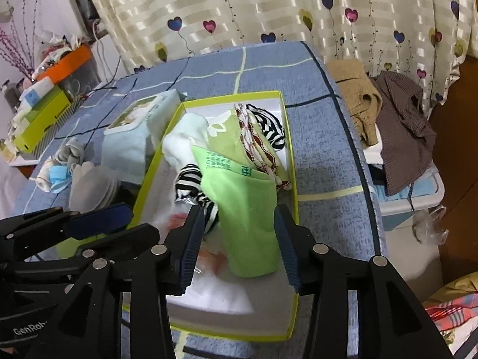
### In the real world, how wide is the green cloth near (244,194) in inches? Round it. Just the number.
2

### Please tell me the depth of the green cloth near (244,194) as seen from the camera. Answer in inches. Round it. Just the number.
6

